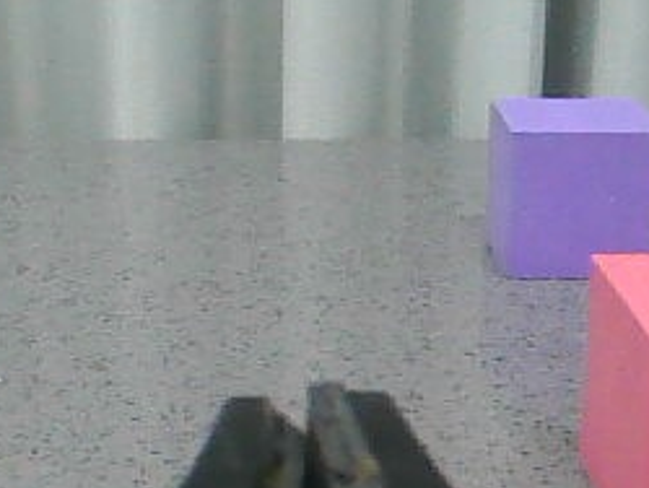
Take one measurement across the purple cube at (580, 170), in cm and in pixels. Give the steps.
Actual span ≈ 7.2 cm
Edges: (580, 99), (580, 276)
Span in the image = 276 − 99 = 177 px
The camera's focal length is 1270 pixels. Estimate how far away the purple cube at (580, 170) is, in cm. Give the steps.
Depth = focal length × actual span ÷ span in the image = 1270 × 7.2 ÷ 177 = 51.7 cm
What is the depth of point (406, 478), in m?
0.096
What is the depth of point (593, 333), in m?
0.341
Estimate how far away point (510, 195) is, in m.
0.488
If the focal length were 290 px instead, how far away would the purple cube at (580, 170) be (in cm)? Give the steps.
Depth = focal length × actual span ÷ span in the image = 290 × 7.2 ÷ 177 = 11.8 cm
